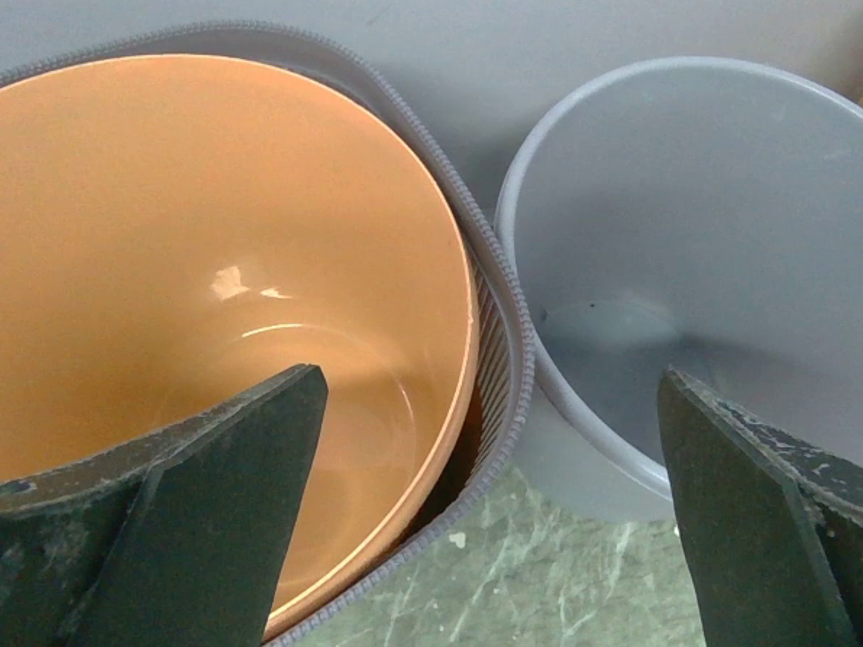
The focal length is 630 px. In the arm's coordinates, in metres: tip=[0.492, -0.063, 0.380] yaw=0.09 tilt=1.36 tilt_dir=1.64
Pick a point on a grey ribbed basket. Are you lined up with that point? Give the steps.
Grey ribbed basket: at (274, 45)
Spot straight below the gripper: (469, 462)
Gap right in the image ≈ -0.097 m
Gap up in the image ≈ 0.174 m
Image right, in the arm's axes = (cos(yaw), sin(yaw)) = (cos(0.09), sin(0.09)) = (0.996, 0.090)
Image up, in the arm's axes = (-sin(yaw), cos(yaw)) = (-0.090, 0.996)
Move = gap right · image right + gap up · image up = -0.097 · (0.996, 0.090) + 0.174 · (-0.090, 0.996) = (-0.112, 0.165) m
Goal = tip + move = (0.492, -0.063) + (-0.112, 0.165) = (0.380, 0.102) m
Length of the move = √((-0.112)² + 0.165²) = 0.199 m
Lined up (within 0.02 m)? 0.199 ≥ 0.02, so no
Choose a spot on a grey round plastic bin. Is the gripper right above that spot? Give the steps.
Grey round plastic bin: at (739, 238)
Spot straight below the gripper: (469, 462)
Gap right in the image ≈ 0.182 m
Gap up in the image ≈ 0.186 m
Image right, in the arm's axes = (cos(yaw), sin(yaw)) = (cos(0.09), sin(0.09)) = (0.996, 0.090)
Image up, in the arm's axes = (-sin(yaw), cos(yaw)) = (-0.090, 0.996)
Move = gap right · image right + gap up · image up = 0.182 · (0.996, 0.090) + 0.186 · (-0.090, 0.996) = (0.165, 0.202) m
Goal = tip + move = (0.492, -0.063) + (0.165, 0.202) = (0.657, 0.139) m
Length of the move = √(0.165² + 0.202²) = 0.261 m
Lined up (within 0.02 m)? 0.261 ≥ 0.02, so no
